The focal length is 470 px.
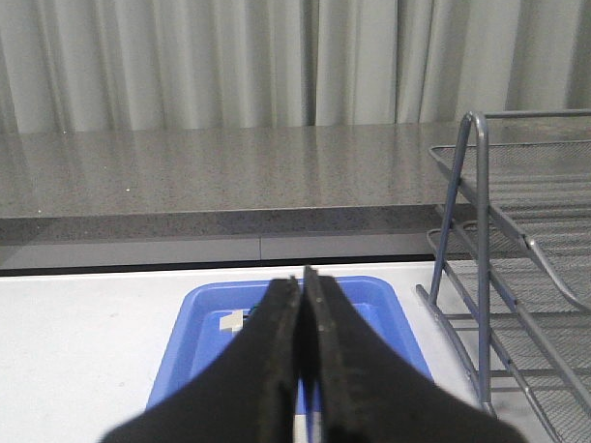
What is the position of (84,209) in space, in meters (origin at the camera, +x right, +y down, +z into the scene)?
(-0.316, -0.019, 0.720)

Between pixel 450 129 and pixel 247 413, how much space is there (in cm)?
118.4

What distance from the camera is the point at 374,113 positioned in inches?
47.78

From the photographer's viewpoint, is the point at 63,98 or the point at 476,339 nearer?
the point at 476,339

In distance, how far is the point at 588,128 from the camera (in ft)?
3.545

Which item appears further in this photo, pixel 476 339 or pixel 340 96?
pixel 340 96

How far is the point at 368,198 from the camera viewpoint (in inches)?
28.73

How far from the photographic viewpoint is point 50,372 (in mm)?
532

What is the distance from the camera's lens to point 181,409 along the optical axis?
2.54 inches

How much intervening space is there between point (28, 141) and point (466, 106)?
1.114m

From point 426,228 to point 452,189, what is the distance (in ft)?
0.736

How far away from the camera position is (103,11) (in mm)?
1139

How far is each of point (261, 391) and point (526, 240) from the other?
338mm

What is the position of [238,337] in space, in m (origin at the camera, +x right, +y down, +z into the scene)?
(-0.010, 0.021, 0.087)

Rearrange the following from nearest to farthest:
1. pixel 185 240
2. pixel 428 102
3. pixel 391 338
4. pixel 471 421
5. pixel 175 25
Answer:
pixel 471 421 < pixel 391 338 < pixel 185 240 < pixel 175 25 < pixel 428 102

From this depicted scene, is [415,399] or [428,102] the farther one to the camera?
[428,102]

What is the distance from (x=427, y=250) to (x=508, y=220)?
0.357 metres

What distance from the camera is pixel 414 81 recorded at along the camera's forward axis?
117.7 centimetres

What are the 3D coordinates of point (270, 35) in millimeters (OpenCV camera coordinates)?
(-62, -458, 1151)

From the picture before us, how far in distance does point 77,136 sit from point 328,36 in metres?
0.669

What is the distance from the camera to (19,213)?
2.343 ft

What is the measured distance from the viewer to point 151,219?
70.2cm

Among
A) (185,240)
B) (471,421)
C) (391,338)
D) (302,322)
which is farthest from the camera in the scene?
(185,240)
